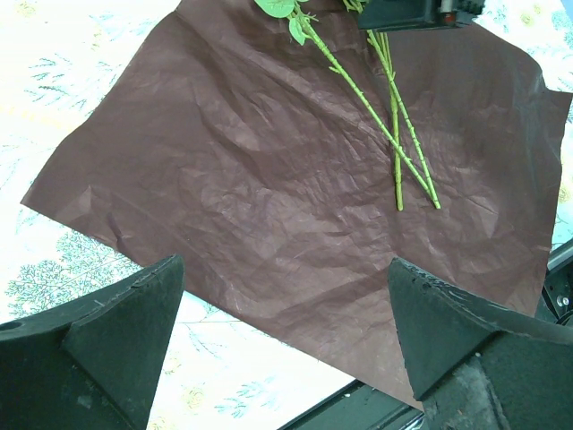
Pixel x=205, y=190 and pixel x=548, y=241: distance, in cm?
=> Somewhere around 45.8 cm.
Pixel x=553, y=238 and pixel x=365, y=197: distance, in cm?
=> Somewhere around 30.4 cm.
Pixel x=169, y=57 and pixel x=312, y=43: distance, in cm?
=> Somewhere around 17.1 cm.
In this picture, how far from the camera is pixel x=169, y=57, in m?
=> Close to 0.366 m.
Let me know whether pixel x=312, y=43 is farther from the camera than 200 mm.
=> yes
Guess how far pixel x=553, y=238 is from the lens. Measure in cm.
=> Somewhere near 49.1 cm.
